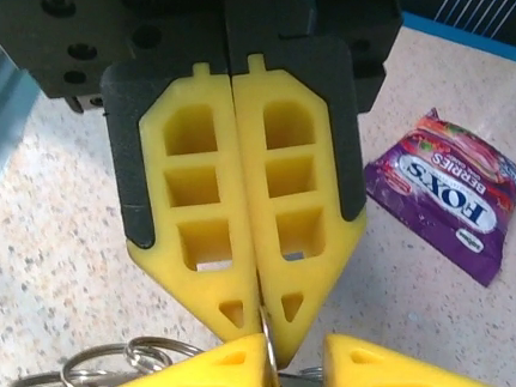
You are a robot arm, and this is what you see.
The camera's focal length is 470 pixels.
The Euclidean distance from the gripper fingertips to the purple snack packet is 34.0 cm.
